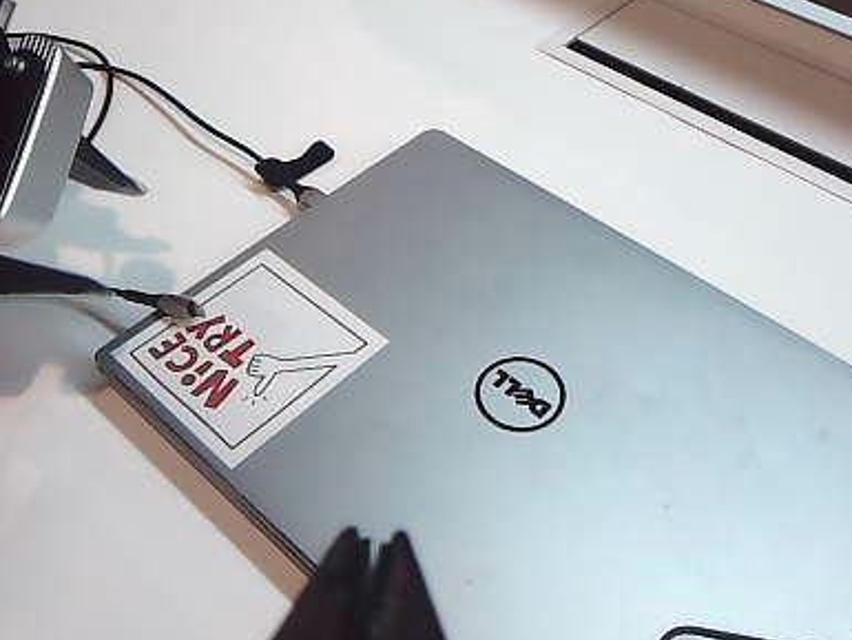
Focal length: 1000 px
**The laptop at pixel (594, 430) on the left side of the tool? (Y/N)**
N

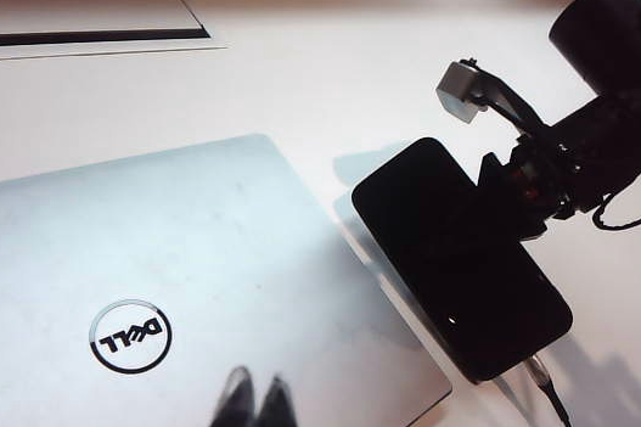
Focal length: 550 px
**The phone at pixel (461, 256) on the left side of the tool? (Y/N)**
N

